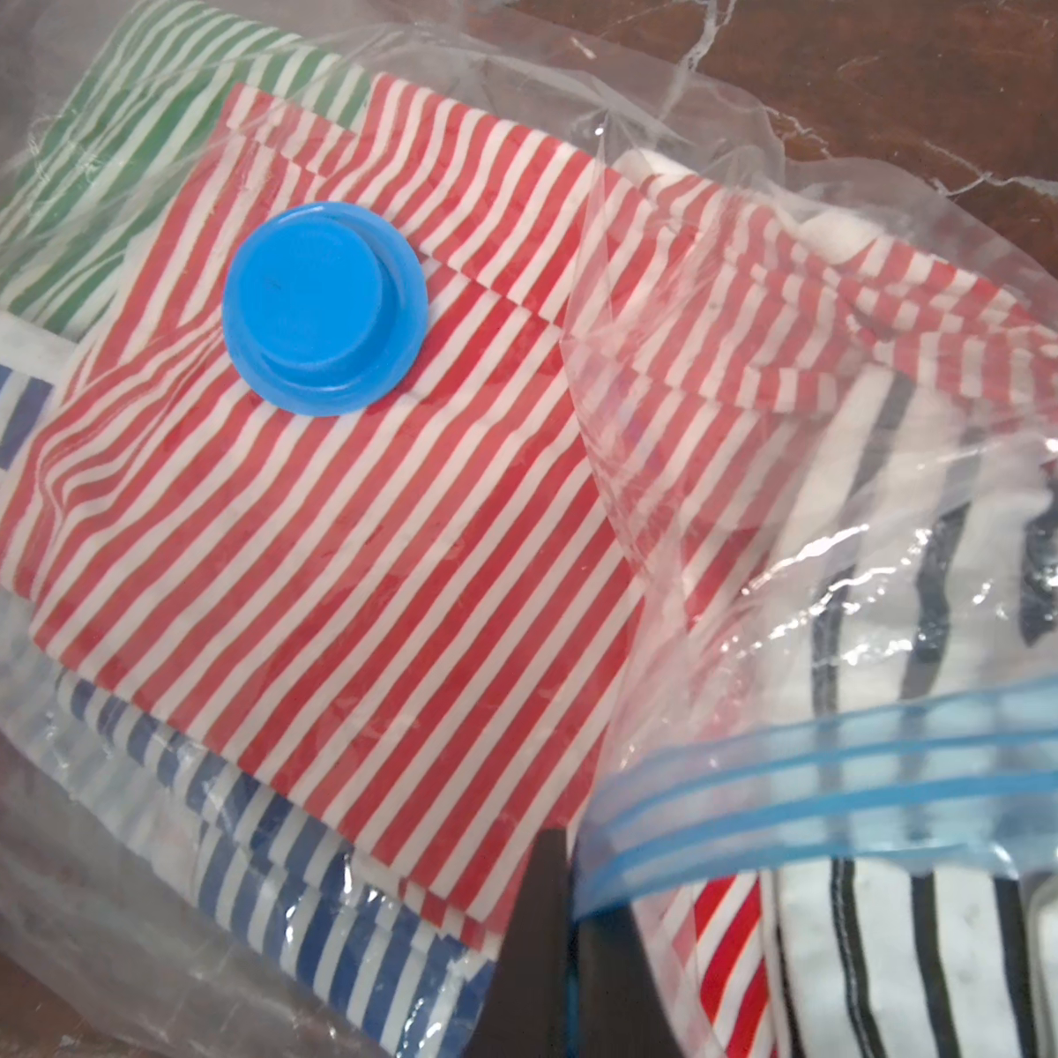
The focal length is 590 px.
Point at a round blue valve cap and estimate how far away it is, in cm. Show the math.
Position in the image: (322, 310)
Opposite edges: (325, 203), (325, 415)
Apparent span = 415 - 203 = 212 px
Actual span ≈ 5.0 cm
Depth = focal length · actual span / apparent span = 590 · 5.0 / 212 = 13.9 cm
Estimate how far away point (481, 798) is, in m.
0.138
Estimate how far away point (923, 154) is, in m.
0.198
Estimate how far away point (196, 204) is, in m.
0.175
